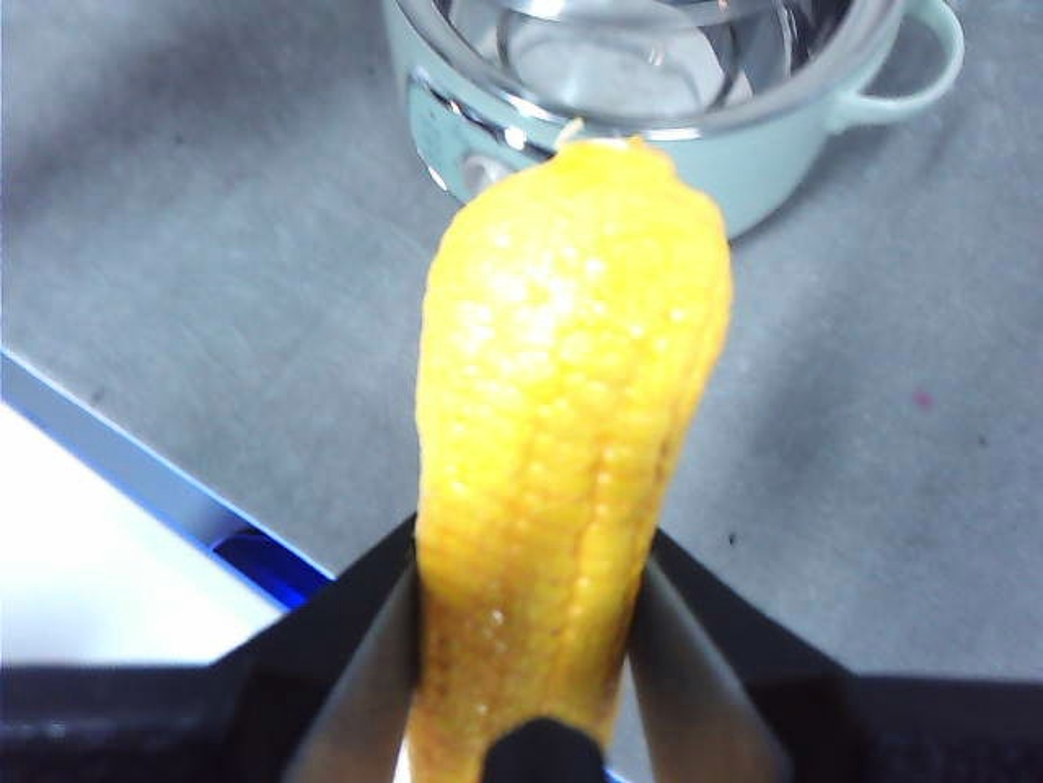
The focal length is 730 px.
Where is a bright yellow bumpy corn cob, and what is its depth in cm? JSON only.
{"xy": [577, 302], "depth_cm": 8.7}
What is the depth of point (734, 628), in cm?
9.1
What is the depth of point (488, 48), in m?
0.42
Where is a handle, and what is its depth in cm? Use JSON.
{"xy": [856, 106], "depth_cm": 32.2}
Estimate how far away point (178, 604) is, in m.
0.38
